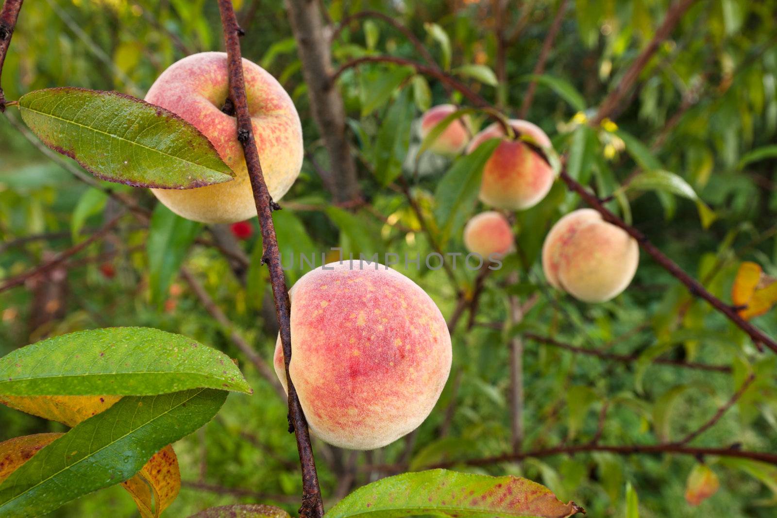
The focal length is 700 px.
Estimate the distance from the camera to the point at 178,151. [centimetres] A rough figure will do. ~25 cm
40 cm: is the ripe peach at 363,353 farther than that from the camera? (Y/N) N
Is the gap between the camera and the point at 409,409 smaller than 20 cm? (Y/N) N
